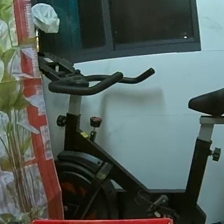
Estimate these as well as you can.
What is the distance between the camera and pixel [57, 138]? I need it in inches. About 54.5 inches
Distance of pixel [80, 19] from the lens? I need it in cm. About 172.0 centimetres
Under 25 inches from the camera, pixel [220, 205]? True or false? False
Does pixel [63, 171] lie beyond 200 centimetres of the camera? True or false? False
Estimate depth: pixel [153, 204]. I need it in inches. About 39.9 inches
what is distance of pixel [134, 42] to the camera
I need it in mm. About 1567 millimetres
